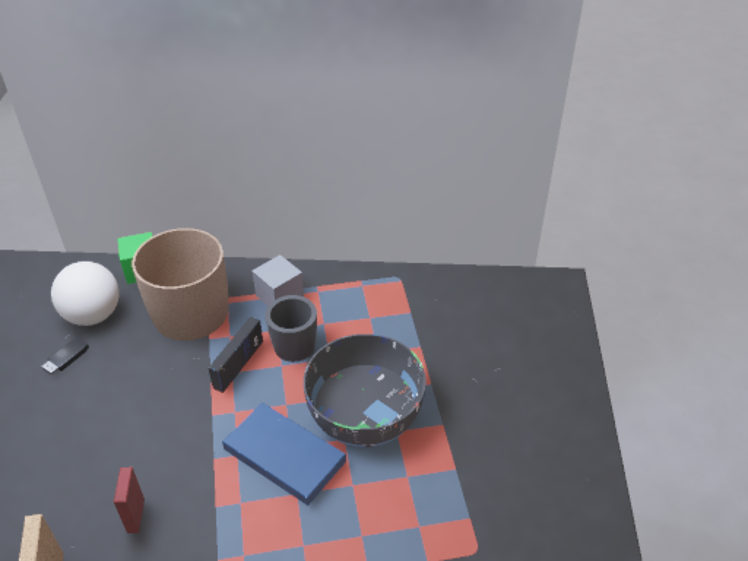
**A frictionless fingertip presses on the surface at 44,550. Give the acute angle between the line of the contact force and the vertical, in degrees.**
89

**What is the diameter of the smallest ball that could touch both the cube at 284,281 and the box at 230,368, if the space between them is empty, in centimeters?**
4

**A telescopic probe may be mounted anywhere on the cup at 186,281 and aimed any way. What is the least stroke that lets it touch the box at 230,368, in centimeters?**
4

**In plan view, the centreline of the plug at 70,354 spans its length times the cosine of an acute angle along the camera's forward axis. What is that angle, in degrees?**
35

